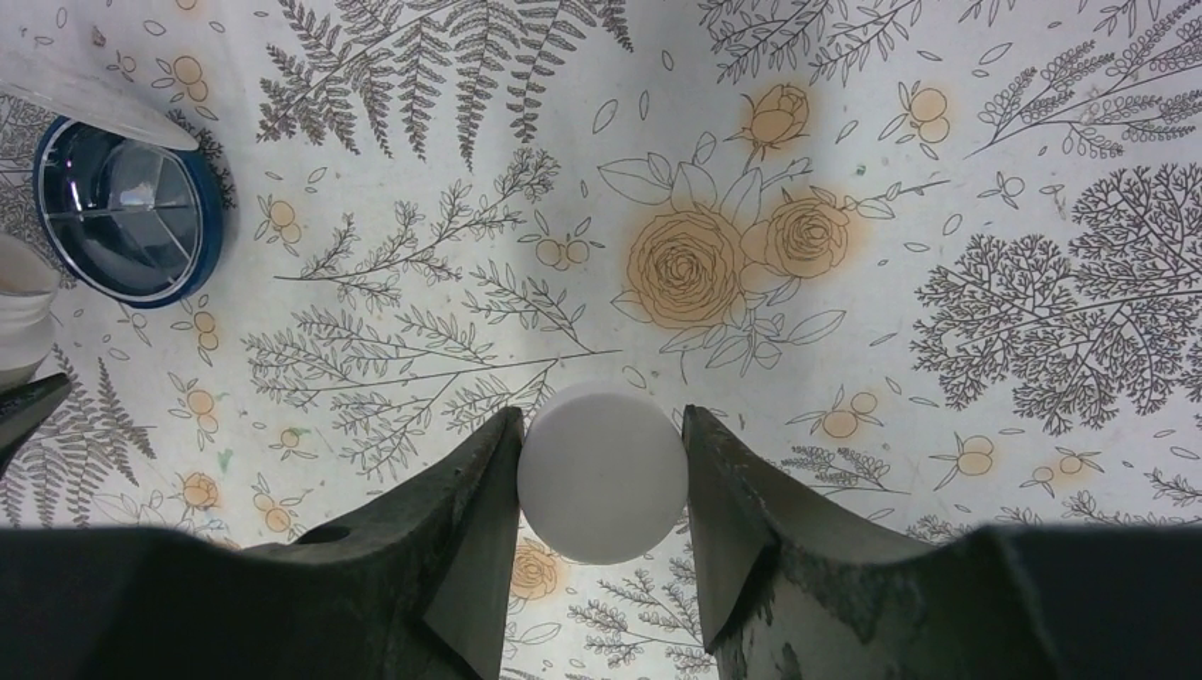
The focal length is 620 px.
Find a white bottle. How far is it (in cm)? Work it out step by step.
Location: (27, 275)
Opposite edges: (29, 247), (29, 380)
Size in pixels = 380 - 247 = 133 px
Actual size ≈ 4.4 cm
Distance from the camera = focal length · actual size / size in pixels = 620 · 4.4 / 133 = 20.5 cm
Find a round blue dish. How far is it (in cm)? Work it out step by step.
Location: (126, 197)
Opposite edges: (104, 293), (143, 144)
Size in pixels = √((143 - 104)² + (293 - 144)²) = 154 px
Actual size ≈ 6.0 cm
Distance from the camera = focal length · actual size / size in pixels = 620 · 6.0 / 154 = 24.2 cm
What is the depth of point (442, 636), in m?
0.077
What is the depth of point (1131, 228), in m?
0.186
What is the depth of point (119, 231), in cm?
23.4
